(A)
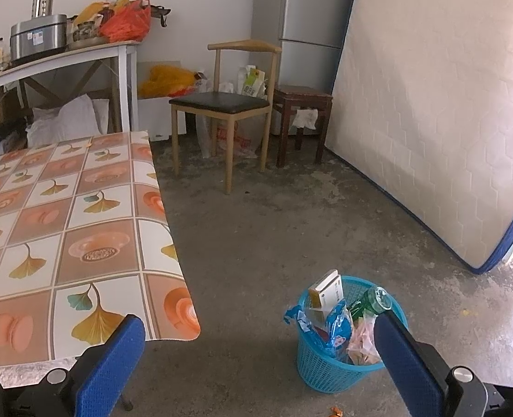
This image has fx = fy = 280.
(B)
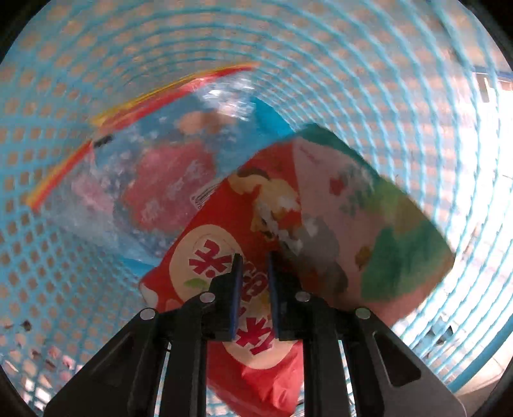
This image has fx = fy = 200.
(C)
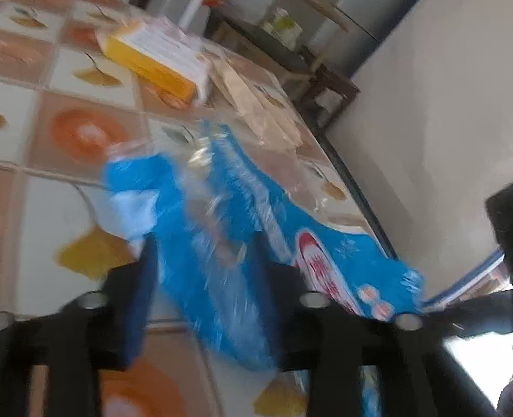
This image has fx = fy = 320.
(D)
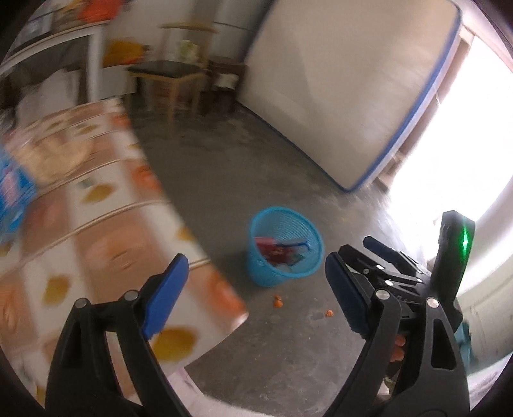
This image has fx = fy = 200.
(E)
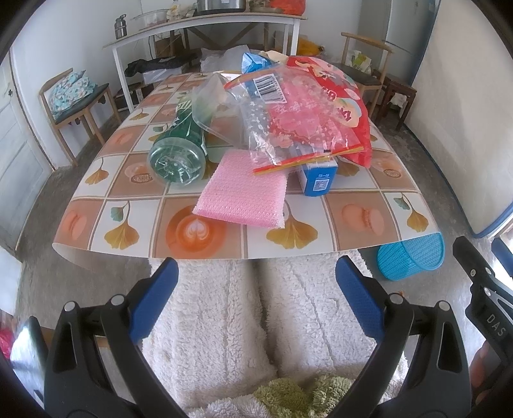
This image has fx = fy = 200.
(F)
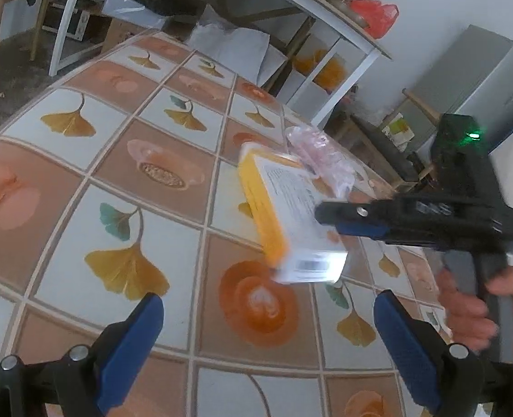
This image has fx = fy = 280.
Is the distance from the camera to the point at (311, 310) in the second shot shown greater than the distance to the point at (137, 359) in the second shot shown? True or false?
true
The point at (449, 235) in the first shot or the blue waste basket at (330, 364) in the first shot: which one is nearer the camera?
the blue waste basket at (330, 364) in the first shot
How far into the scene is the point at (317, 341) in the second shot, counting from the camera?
5.1 cm
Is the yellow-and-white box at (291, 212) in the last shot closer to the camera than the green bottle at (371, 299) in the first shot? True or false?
true
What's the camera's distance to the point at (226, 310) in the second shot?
7.1 cm
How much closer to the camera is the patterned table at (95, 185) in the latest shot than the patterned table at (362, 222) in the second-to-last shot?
4.0 cm
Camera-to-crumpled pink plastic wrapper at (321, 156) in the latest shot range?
39.4 cm
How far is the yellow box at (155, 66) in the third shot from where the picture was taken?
30.5 cm
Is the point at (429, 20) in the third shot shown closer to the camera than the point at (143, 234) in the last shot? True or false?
false
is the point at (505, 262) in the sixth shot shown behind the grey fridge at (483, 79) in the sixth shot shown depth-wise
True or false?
false
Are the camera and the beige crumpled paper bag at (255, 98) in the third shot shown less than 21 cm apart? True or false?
false
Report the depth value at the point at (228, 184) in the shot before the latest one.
20.2 cm
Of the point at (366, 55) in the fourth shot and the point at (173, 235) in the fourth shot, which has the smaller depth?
the point at (173, 235) in the fourth shot
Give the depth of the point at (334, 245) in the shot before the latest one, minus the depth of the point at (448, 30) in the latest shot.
-136.8 cm
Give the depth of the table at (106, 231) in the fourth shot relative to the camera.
17.4 cm
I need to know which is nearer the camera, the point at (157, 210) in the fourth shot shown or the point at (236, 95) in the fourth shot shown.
the point at (157, 210) in the fourth shot shown
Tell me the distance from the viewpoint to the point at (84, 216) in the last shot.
15.5 cm
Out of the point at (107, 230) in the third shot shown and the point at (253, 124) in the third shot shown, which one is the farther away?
the point at (253, 124) in the third shot shown
